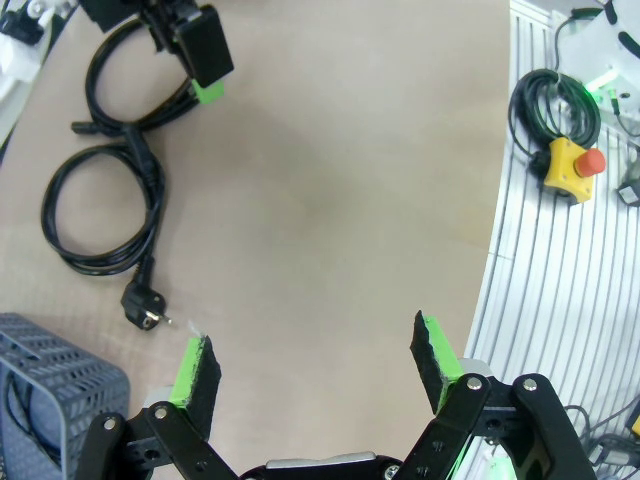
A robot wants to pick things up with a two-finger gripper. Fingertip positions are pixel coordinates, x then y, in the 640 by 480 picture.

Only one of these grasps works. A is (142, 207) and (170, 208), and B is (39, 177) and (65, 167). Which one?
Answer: A

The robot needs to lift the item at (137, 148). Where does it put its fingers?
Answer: [[87, 285], [95, 244]]

